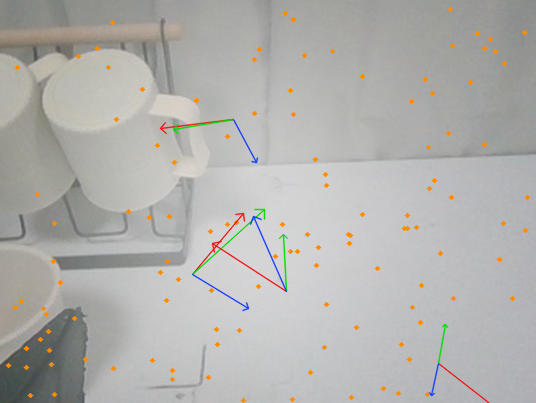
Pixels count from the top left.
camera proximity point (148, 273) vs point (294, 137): point (148, 273)
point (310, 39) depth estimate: 54.1 cm
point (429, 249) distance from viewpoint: 52.6 cm
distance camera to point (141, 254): 51.4 cm
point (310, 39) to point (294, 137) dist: 10.7 cm
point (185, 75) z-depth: 56.4 cm
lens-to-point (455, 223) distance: 55.2 cm
